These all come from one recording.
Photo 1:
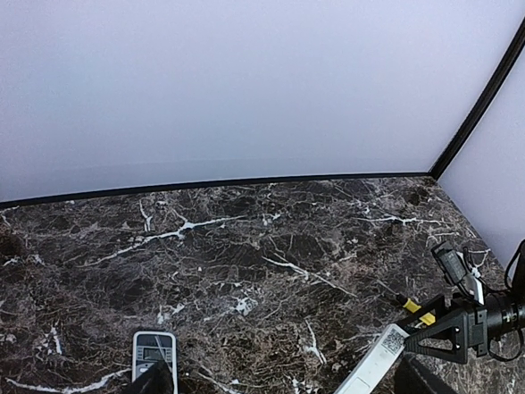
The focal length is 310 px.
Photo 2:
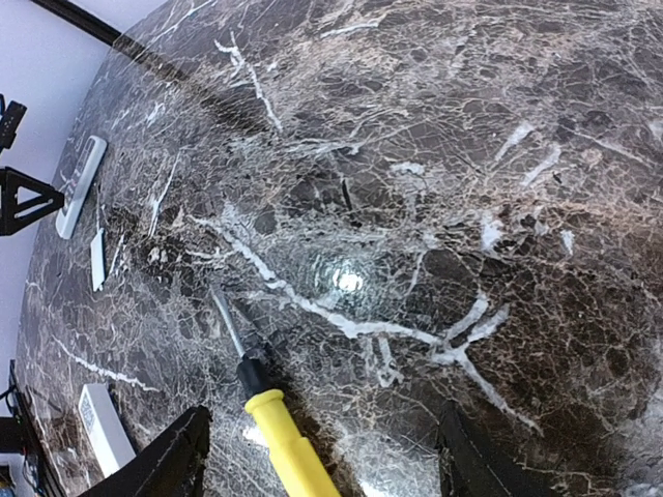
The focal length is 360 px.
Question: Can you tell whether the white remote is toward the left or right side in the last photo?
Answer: Left

